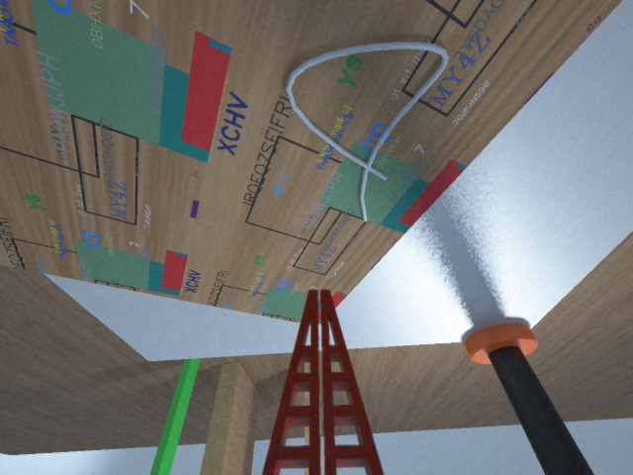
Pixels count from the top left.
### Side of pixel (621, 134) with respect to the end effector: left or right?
right

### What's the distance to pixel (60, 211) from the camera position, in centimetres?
20.8

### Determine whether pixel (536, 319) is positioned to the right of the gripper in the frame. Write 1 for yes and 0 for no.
1

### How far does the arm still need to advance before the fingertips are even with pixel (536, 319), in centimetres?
14.0

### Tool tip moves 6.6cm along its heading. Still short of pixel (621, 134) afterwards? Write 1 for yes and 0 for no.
1

